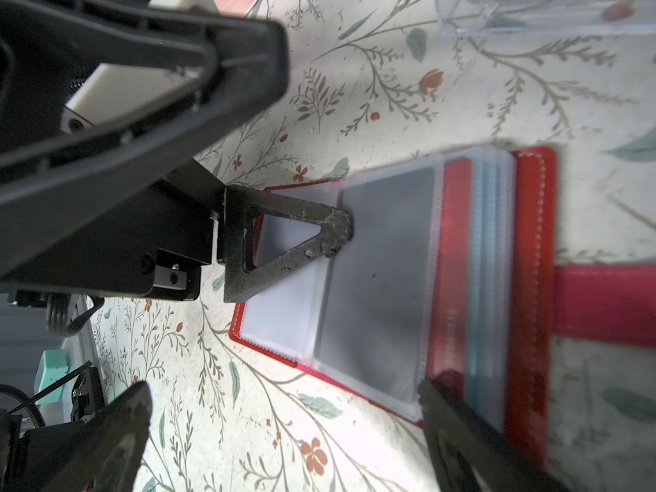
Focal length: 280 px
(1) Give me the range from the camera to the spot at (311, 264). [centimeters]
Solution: 15
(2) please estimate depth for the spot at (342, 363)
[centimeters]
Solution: 13
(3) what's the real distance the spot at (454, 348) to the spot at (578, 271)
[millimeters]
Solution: 45
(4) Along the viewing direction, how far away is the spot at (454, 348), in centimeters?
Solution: 11
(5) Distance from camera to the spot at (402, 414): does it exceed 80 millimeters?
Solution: Yes.
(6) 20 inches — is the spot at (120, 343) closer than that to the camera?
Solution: Yes.
